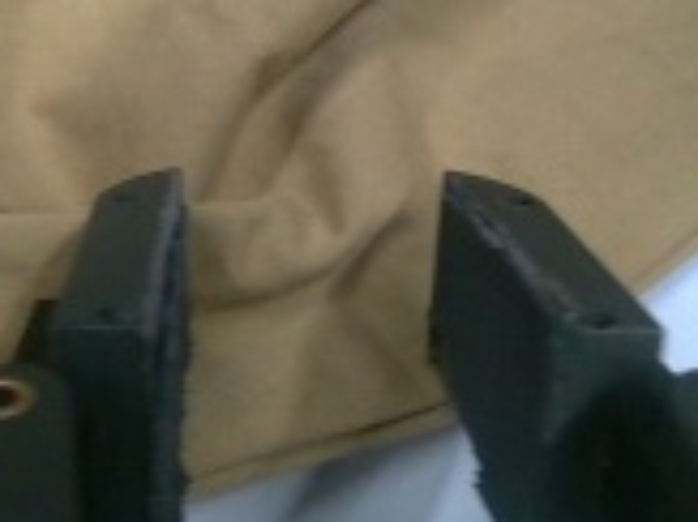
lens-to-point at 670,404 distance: 7.0 cm
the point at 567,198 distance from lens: 10.5 cm
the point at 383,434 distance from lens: 10.7 cm
